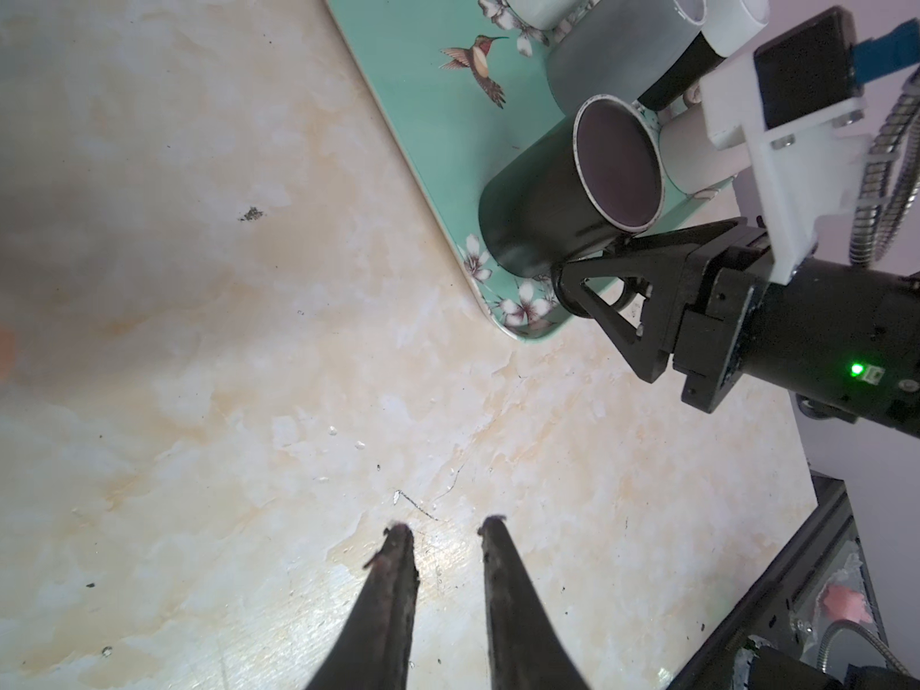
What's the approach distance from the fingertips to the black mug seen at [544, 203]?
(a) 6.7 cm
(b) 18.5 cm
(c) 30.8 cm
(d) 11.1 cm
-> b
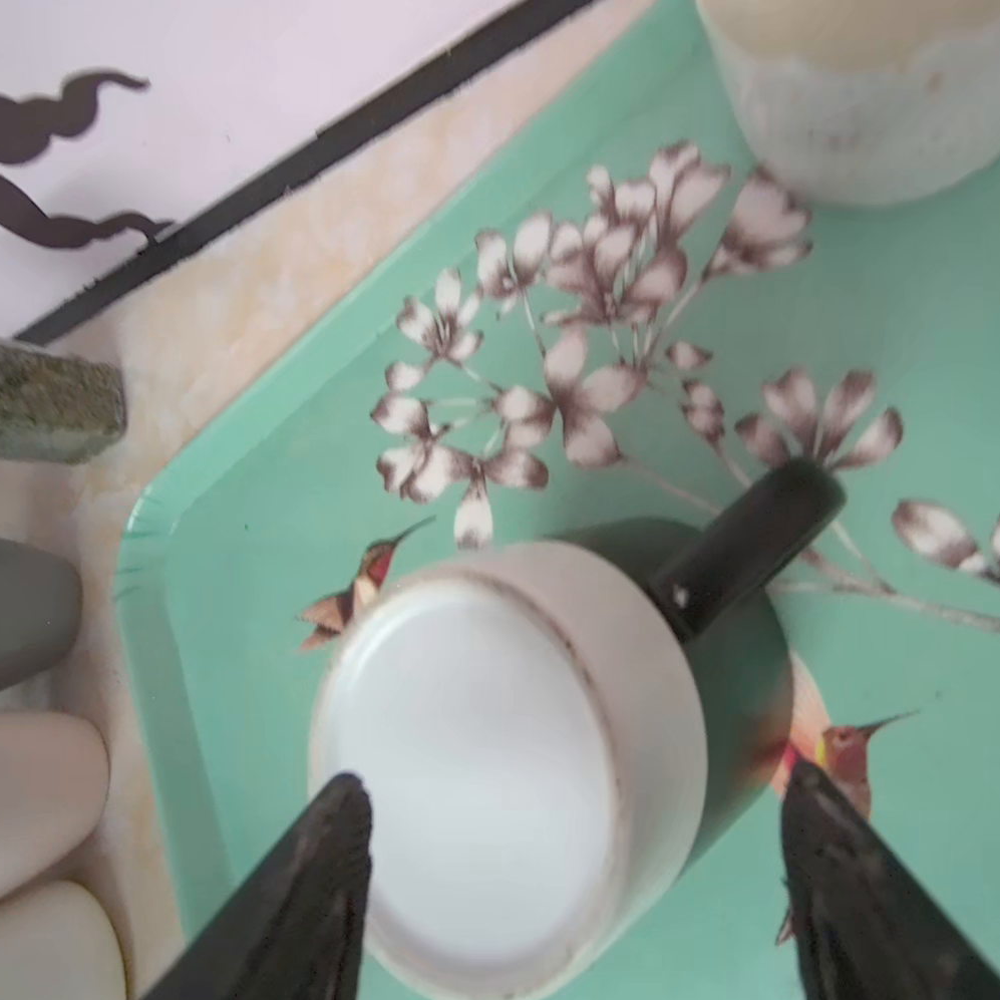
What's the approach distance from the fingertips to the tray seen at [937, 317]?
(a) 7.8 cm
(b) 5.3 cm
(c) 11.7 cm
-> c
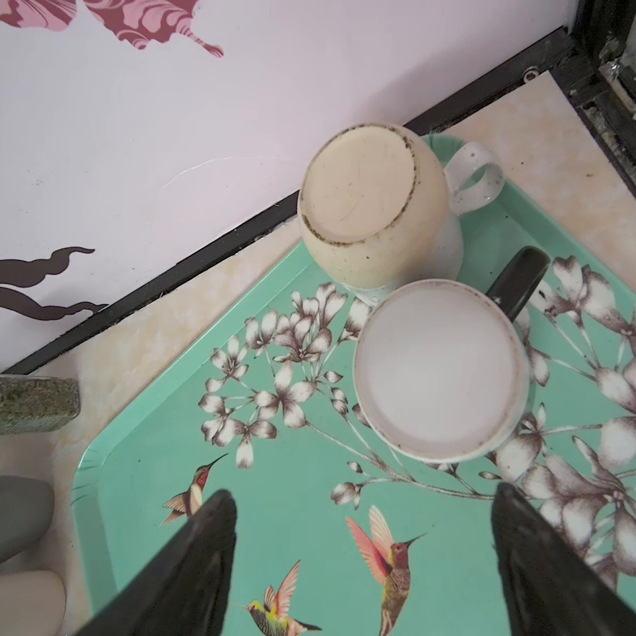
What's the approach distance from the fingertips to the green tray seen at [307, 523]?
(a) 16.2 cm
(b) 3.4 cm
(c) 5.8 cm
(d) 9.7 cm
-> d
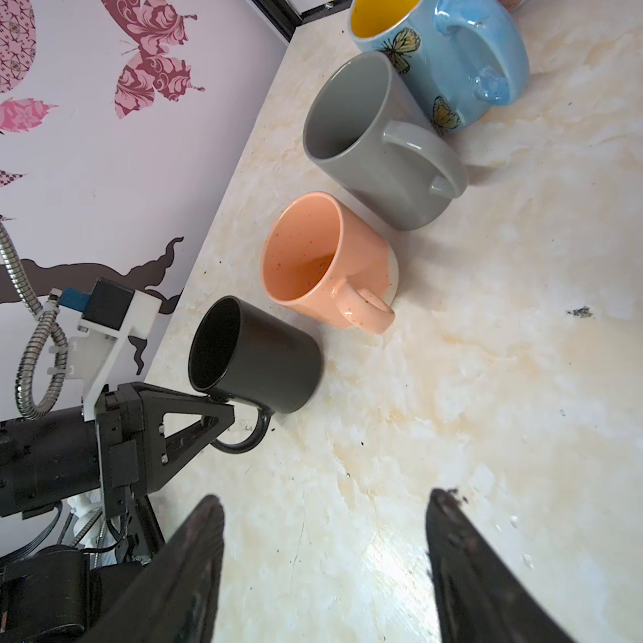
What's the approach distance from the fingertips to the glossy black ceramic mug seen at [256, 354]?
(a) 19.0 cm
(b) 40.1 cm
-> a
